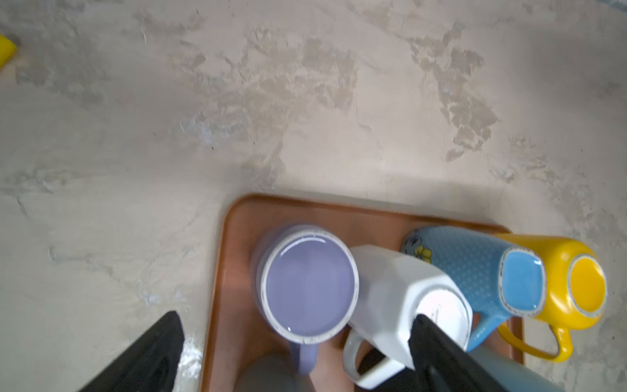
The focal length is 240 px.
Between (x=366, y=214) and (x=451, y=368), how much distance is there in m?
0.214

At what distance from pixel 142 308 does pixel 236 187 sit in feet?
0.447

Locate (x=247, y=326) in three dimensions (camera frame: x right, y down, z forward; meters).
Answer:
(-0.067, 0.123, 0.238)

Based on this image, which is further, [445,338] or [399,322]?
[399,322]

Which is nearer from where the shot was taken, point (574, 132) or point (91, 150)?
point (91, 150)

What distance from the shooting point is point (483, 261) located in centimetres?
20.6

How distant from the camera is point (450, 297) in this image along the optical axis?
172 millimetres

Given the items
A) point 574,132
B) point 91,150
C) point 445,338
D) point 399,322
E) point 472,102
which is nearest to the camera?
point 445,338

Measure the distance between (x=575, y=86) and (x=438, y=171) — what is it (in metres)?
0.323

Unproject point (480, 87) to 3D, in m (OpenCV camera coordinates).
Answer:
(0.246, -0.151, 0.360)

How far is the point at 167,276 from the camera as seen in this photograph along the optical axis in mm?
224

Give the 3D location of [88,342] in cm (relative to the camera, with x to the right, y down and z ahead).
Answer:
(-19.9, 12.1, 20.2)

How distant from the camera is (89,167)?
216 mm

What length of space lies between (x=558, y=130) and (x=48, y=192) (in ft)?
2.182

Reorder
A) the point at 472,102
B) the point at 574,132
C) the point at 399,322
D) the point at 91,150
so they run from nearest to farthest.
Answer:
the point at 399,322, the point at 91,150, the point at 472,102, the point at 574,132

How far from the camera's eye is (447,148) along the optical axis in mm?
331

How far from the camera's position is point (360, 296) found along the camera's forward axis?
7.80 inches

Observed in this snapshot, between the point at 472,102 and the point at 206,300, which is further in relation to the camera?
the point at 472,102

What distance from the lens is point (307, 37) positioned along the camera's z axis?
0.293 m

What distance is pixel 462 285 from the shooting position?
0.710 feet

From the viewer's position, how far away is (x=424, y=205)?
311 millimetres

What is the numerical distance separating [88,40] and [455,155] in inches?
17.50

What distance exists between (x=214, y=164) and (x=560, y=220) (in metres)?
0.495
